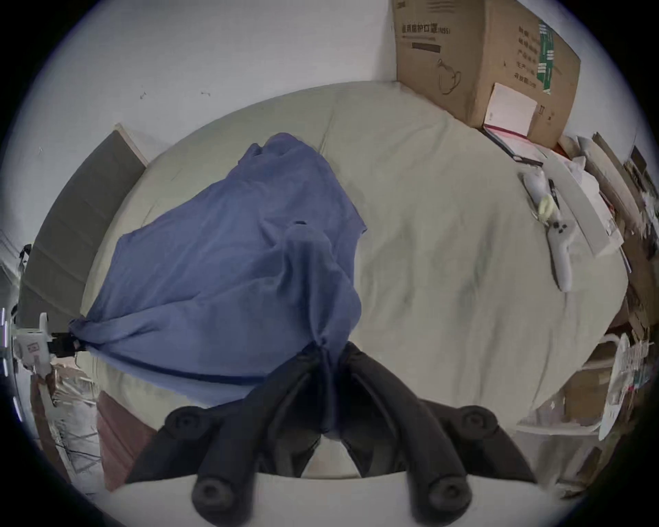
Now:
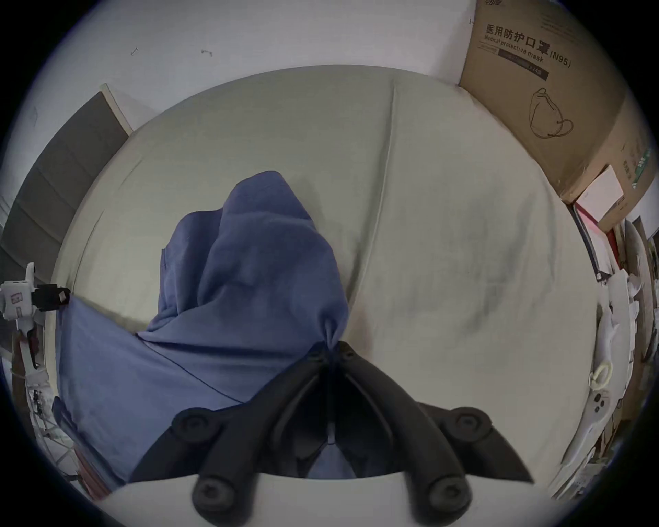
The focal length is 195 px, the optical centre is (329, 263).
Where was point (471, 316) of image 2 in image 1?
[367, 164]
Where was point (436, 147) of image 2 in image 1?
[356, 121]
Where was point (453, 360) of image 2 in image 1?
[360, 176]
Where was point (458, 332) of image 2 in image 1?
[360, 169]
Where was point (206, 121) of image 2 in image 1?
[228, 138]
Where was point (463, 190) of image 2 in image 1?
[367, 132]
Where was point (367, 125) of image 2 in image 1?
[320, 121]
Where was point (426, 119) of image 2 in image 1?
[354, 110]
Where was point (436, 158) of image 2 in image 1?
[354, 125]
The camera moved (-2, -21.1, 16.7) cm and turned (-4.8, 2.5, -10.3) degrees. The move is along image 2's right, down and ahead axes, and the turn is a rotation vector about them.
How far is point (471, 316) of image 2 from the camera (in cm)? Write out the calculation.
Same point in image 1: (367, 164)
Lens distortion: too large to triangulate
Depth by eye ≈ 11.1 cm
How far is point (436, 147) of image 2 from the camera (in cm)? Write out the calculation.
Same point in image 1: (356, 121)
Lens distortion: too large to triangulate
Depth by eye ≈ 18.6 cm
